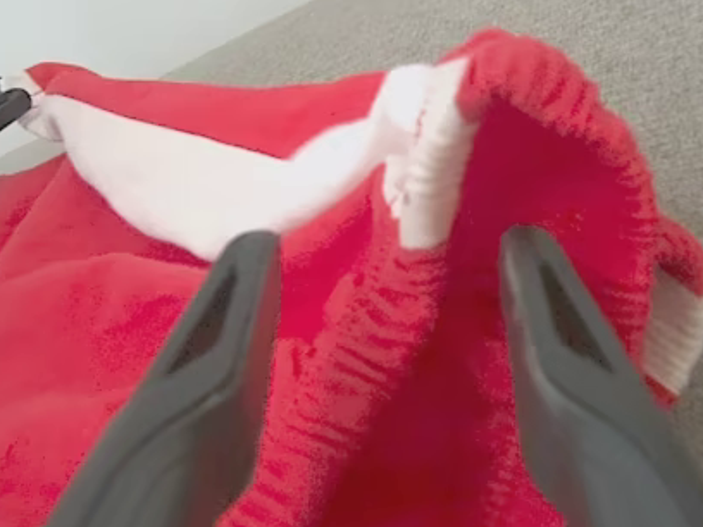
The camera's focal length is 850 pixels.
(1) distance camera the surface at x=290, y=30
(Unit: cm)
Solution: 35.5cm.
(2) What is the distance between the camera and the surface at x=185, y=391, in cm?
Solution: 8.4cm.
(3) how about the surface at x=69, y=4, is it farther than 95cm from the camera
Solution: No.
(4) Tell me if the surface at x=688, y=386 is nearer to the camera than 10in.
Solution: Yes.
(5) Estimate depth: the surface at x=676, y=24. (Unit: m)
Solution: 0.191m.
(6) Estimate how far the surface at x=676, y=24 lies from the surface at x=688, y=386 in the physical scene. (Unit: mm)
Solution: 98mm.
